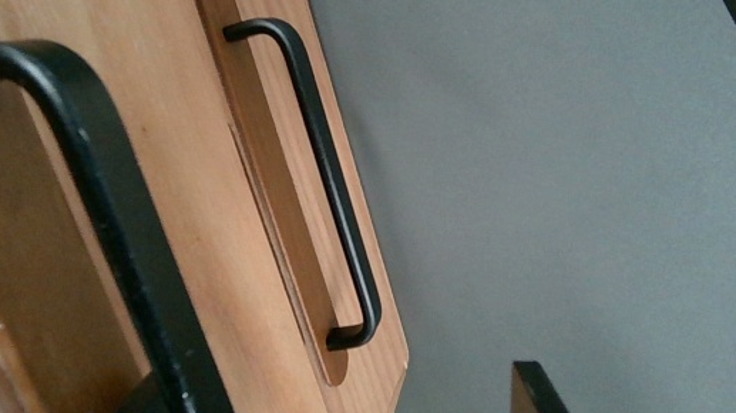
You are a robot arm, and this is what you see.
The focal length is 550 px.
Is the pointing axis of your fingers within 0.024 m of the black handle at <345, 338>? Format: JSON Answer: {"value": false}
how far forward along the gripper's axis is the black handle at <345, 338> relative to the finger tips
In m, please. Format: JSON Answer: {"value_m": 0.121}
